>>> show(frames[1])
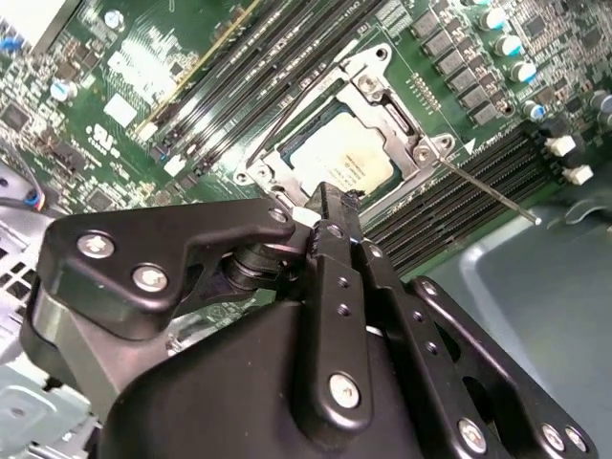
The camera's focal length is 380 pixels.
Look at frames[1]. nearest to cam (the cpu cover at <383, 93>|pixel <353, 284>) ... pixel <353, 284>
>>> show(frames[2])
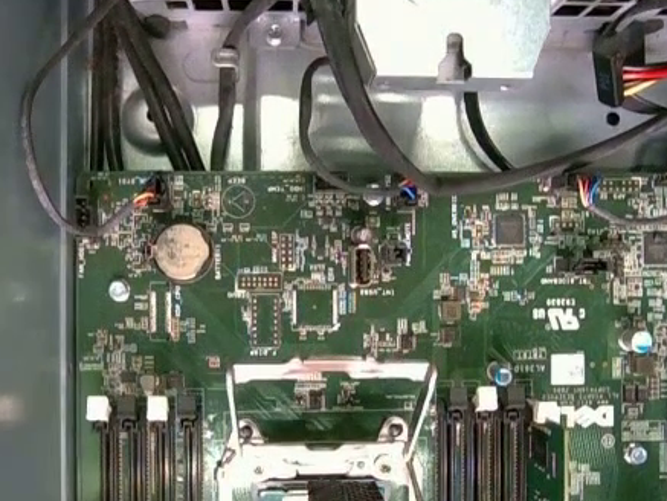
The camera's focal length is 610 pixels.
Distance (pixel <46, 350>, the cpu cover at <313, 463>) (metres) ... 0.10
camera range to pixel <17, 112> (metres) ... 0.18
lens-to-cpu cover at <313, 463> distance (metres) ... 0.21
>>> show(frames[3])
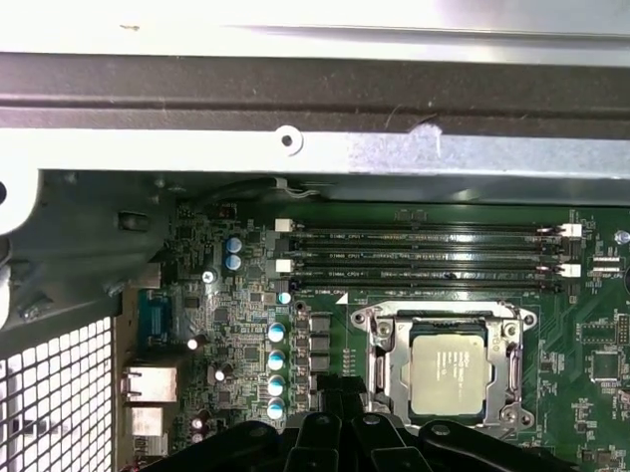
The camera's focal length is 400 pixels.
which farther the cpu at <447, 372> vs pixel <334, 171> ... cpu at <447, 372>
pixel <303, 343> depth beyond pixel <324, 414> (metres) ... 0.10
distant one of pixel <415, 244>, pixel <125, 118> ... pixel <415, 244>
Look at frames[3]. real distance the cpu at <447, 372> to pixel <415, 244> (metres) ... 0.07
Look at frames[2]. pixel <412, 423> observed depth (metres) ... 0.22
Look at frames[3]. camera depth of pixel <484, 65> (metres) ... 0.06
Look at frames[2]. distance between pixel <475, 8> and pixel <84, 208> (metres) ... 0.15
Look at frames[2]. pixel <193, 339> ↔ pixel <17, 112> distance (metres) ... 0.10
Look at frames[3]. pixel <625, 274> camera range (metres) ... 0.22
